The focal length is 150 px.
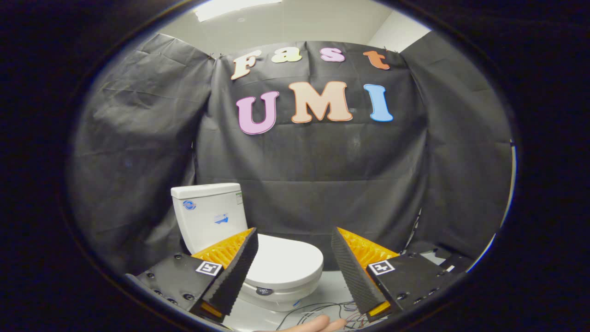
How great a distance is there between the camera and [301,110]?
0.806 meters

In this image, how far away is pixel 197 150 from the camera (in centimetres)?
89.4

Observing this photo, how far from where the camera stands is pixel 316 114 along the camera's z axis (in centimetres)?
79.5

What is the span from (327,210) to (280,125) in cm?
63.8

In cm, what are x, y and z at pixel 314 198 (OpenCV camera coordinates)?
(9.3, 17.2, 84.7)

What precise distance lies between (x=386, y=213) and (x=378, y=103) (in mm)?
775

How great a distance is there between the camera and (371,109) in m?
0.758

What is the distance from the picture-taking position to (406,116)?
28.35 inches

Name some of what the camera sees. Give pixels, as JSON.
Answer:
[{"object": "white ceramic toilet", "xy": [276, 276]}, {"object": "smooth white oval toilet lid", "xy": [288, 263]}, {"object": "pale floor", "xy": [332, 286]}]

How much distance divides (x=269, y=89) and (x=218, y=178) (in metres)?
0.756

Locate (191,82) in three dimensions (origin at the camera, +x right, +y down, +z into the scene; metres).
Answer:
(-0.761, -0.734, 0.677)

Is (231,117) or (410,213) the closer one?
(410,213)

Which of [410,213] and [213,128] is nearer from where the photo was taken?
[410,213]

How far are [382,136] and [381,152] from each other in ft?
0.350

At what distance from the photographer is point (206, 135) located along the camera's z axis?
906mm

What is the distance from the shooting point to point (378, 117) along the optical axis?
0.753 metres

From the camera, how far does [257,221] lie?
893 millimetres
